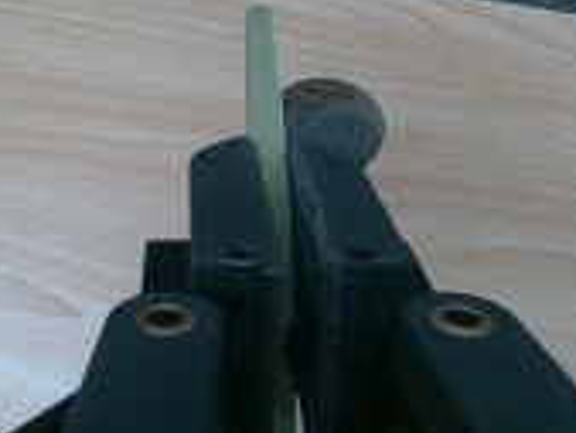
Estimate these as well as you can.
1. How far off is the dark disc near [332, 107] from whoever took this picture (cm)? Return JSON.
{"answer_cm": 32.4}
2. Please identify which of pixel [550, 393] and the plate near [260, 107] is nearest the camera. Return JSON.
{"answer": "pixel [550, 393]"}
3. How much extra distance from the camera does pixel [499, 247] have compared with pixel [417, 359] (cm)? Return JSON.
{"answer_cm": 20.5}
